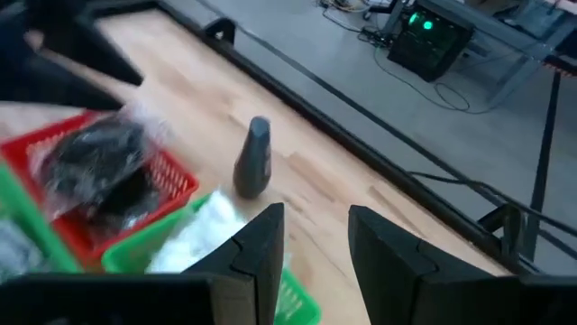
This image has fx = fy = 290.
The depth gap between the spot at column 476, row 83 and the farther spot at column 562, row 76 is 0.71 m.
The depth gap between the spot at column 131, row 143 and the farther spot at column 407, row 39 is 2.30 m.
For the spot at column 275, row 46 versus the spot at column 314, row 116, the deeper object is the spot at column 275, row 46.
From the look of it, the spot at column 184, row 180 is 0.30 m from the camera.
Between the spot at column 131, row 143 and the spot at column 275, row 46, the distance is 2.34 m.
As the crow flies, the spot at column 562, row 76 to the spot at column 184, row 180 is 4.81 m.
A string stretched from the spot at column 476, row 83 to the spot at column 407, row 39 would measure 0.85 m.
